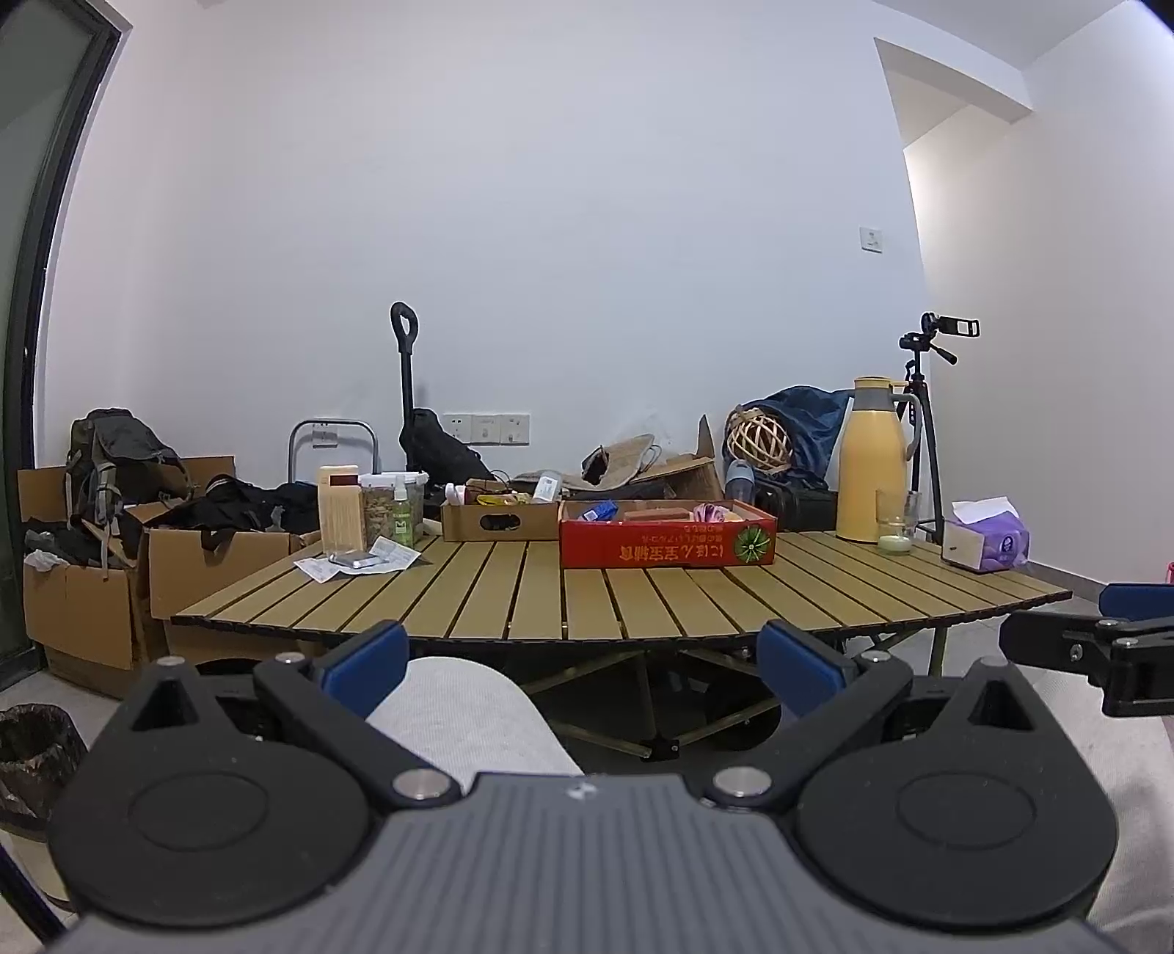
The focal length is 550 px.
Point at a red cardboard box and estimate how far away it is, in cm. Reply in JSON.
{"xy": [621, 541], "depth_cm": 78.0}
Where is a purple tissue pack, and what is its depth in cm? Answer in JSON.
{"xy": [992, 544], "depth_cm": 65.4}
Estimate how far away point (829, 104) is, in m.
1.502
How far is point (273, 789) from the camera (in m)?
0.051
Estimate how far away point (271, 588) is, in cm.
64.6
